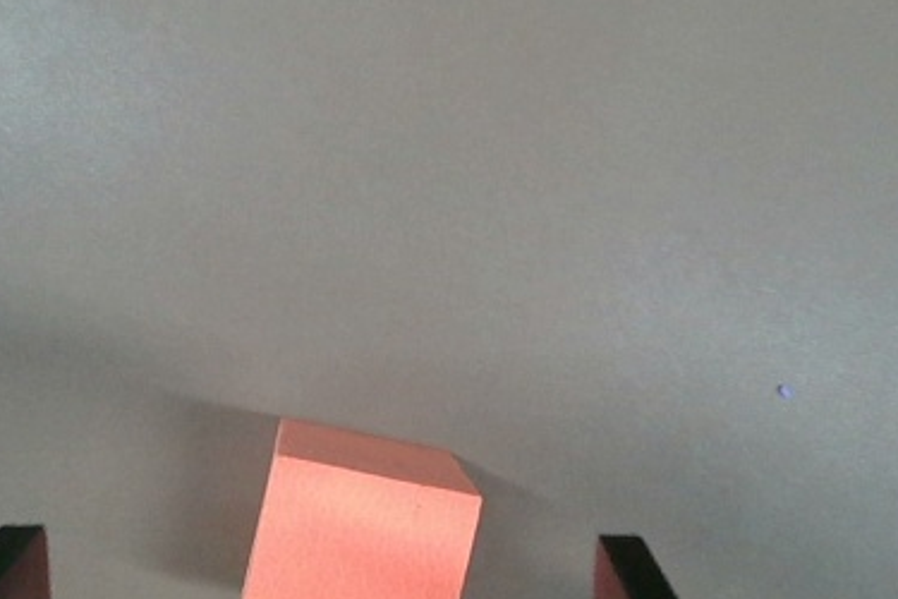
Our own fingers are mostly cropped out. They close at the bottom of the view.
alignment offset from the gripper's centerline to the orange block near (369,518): 7 millimeters right; 27 millimeters down
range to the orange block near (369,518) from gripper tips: 97 millimeters
